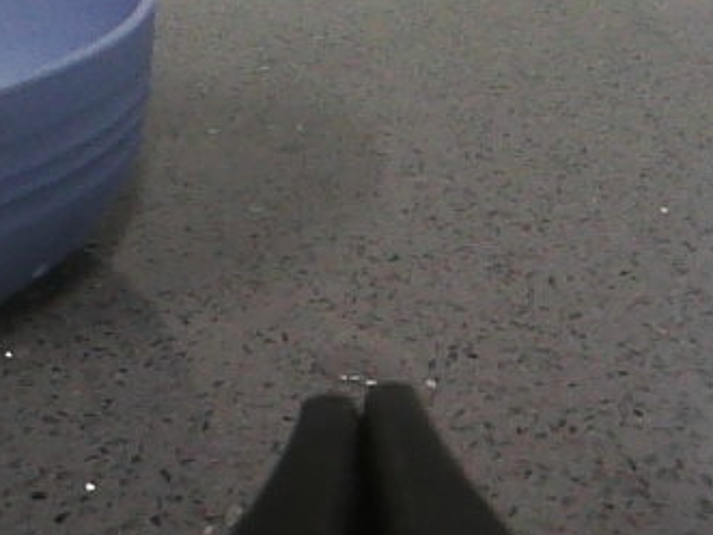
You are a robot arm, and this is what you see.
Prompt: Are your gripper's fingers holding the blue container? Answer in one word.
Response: No

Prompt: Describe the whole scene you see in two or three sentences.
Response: A speckled grey-brown surface with dark flecks and a few bright glints fills most of the view. Part of a blue, ridged, bowl-like container is at the upper left, casting a soft shadow on the surface. The dark tips of my gripper are at the bottom, close together and blurry.

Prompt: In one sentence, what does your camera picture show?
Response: It shows my dark gripper tips over a speckled grey-brown surface, with part of a blue bowl-like container at the left edge.

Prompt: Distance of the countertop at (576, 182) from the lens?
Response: about 32.7 centimeters

